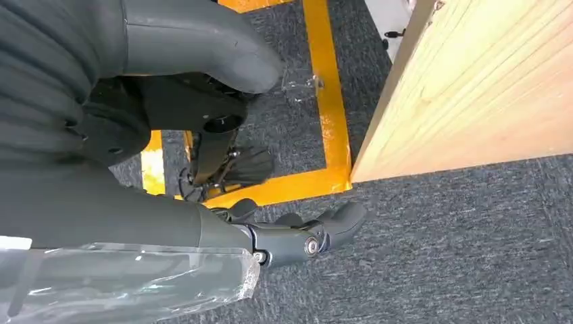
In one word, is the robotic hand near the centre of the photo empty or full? Empty
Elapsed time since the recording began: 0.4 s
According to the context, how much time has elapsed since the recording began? The elapsed time since the recording began is 0.4 seconds.
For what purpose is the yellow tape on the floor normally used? Marking out floor areas
What's the distance from my viewpoint to pixel (335, 298), in meters? approximately 0.646 metres
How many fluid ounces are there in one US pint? 16 US fluid ounces
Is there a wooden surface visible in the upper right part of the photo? Yes, there is.
What distance separates pixel (449, 166) from the camera, in meters? approximately 0.606 metres
